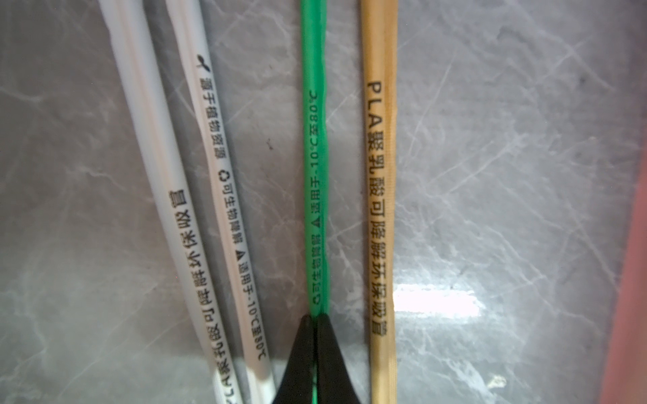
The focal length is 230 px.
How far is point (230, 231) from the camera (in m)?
0.087
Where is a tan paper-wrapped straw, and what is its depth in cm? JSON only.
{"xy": [387, 62], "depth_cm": 8.1}
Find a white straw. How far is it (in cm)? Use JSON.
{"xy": [124, 17], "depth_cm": 7.6}
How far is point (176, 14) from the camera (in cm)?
7.7
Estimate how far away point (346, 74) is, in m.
0.083
